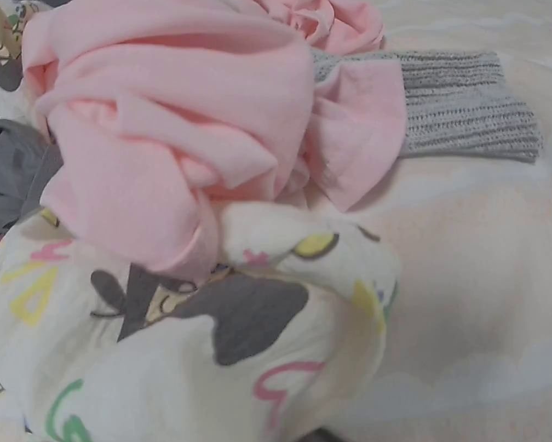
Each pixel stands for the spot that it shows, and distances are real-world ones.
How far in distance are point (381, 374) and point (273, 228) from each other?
0.185 ft

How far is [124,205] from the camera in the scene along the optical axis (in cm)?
5.7

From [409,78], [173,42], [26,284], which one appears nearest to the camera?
[26,284]

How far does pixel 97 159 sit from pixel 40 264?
34 mm

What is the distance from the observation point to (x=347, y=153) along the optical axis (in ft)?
0.351

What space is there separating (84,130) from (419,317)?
0.369 ft

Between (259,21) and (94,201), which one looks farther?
(259,21)

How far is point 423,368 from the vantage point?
0.079 metres

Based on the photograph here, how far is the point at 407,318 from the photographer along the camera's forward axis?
0.090m

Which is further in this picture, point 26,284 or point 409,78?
point 409,78

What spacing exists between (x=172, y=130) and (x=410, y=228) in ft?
0.297

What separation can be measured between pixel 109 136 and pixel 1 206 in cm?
10.8

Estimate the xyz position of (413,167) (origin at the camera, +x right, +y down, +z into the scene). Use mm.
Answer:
(61, -25, 129)

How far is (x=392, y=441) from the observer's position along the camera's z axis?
0.068 m

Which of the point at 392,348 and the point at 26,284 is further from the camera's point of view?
the point at 392,348

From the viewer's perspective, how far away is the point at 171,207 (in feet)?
0.193

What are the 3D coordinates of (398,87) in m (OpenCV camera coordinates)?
(0.051, -0.053, 0.112)

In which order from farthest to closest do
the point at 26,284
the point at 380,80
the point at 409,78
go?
the point at 409,78, the point at 380,80, the point at 26,284

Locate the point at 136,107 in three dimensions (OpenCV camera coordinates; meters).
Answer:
(-0.034, -0.031, 0.067)

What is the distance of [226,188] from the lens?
7.1cm

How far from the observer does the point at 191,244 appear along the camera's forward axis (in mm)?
59

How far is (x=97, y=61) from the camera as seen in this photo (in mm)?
69

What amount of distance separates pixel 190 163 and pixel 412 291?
0.266 feet
